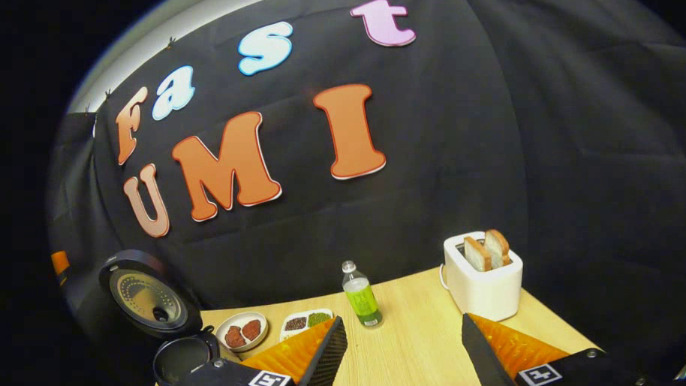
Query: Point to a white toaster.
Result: <485, 287>
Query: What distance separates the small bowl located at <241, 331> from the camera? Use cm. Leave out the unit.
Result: 59.0
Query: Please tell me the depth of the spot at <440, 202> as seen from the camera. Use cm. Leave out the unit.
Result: 70.4
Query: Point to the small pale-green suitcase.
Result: Small pale-green suitcase not visible
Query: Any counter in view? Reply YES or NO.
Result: YES
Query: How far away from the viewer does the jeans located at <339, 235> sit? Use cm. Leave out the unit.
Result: Not visible
